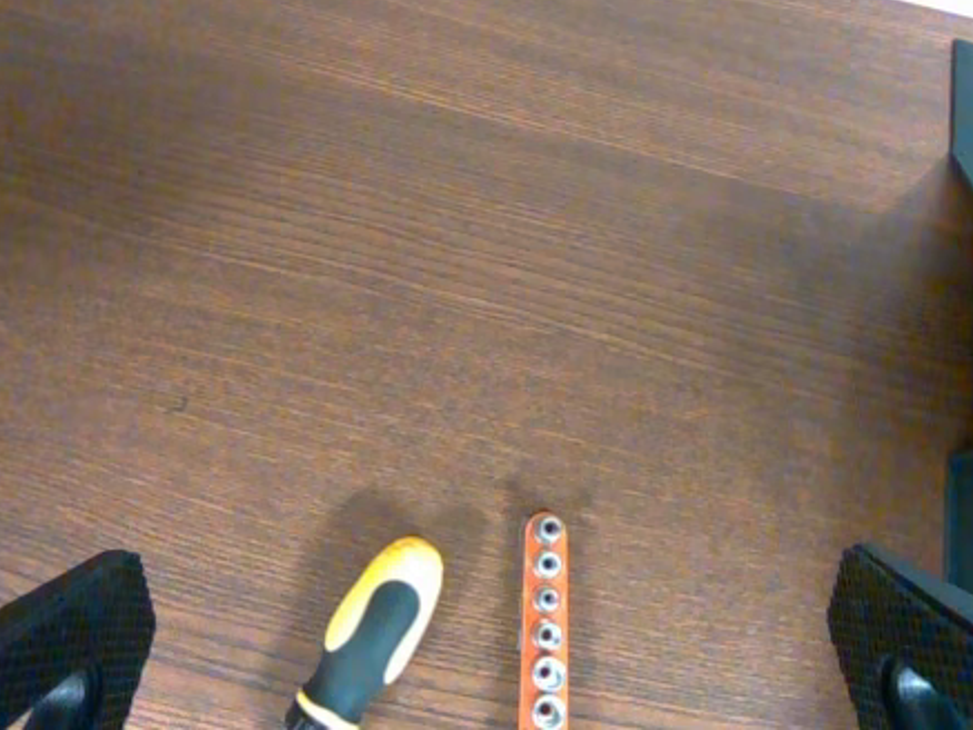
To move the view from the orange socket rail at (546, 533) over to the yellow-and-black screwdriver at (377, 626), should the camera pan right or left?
left
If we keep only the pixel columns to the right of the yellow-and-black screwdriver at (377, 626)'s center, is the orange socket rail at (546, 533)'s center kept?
yes
